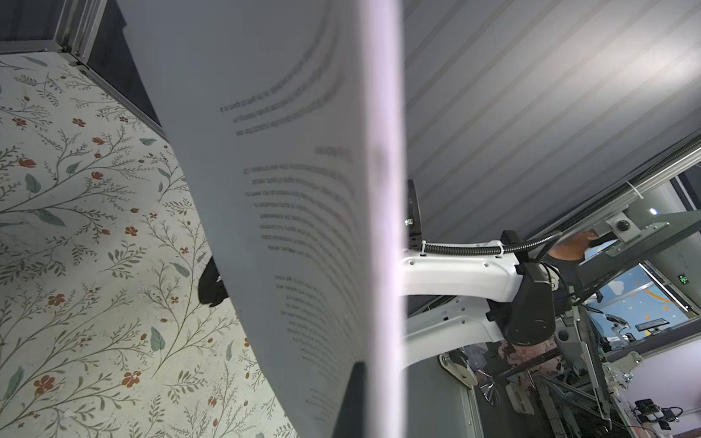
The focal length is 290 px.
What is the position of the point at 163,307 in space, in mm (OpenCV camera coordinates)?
(-275, 123, 450)

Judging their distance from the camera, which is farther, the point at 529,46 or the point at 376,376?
the point at 529,46

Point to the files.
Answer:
(288, 178)

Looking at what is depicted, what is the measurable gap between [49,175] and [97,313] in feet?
0.693

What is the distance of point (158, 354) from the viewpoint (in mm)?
415

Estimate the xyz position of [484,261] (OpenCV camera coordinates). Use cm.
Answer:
(16.7, 4.9, 35.2)

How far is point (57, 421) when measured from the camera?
1.062 feet

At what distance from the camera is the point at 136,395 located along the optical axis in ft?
1.235

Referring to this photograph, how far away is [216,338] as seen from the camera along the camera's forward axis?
0.479 meters

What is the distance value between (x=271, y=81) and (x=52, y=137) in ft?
1.954

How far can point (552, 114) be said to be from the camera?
1.824 feet

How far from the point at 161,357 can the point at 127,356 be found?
3.8 cm

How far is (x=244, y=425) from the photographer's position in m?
0.437

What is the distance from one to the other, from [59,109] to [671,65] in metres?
1.073

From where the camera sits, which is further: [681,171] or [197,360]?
[681,171]

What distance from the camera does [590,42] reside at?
0.492 m

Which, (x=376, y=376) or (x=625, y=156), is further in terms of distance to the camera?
(x=625, y=156)

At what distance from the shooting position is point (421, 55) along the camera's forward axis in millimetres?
541
